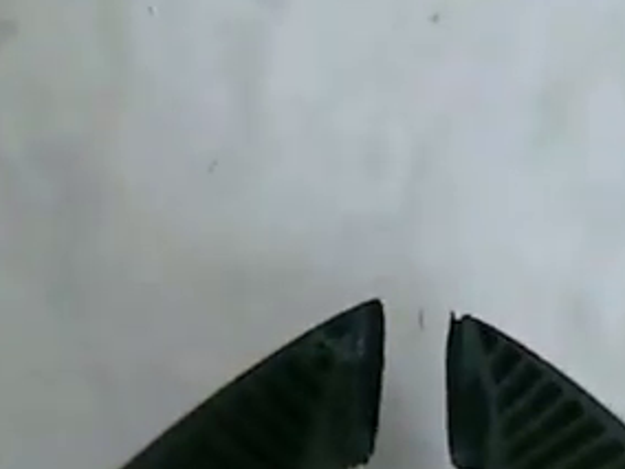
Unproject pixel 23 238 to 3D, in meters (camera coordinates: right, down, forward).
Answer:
(-0.045, 0.001, 0.166)

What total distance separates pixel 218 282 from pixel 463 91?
1.97 inches

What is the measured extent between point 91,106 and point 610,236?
0.086 m

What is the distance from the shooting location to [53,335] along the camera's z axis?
16.5cm

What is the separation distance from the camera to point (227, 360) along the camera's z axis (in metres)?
0.161

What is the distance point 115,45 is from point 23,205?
2.9 centimetres

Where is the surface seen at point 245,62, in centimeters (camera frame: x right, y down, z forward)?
(-1.1, -2.8, 16.4)

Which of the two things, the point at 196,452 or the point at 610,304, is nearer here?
the point at 196,452

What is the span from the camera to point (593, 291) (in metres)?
0.157

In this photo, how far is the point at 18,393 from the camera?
6.51 inches

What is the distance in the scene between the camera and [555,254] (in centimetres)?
15.8

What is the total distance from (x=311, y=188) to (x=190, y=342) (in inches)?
1.22

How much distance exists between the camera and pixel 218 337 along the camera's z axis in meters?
0.162

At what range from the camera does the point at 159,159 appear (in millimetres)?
164

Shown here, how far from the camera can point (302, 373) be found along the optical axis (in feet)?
0.389

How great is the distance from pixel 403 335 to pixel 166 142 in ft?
0.161

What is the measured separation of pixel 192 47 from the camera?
165 millimetres

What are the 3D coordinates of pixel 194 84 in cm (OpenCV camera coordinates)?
(-1.9, -2.4, 16.4)

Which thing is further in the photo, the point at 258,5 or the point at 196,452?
the point at 258,5

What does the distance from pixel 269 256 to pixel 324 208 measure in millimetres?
12
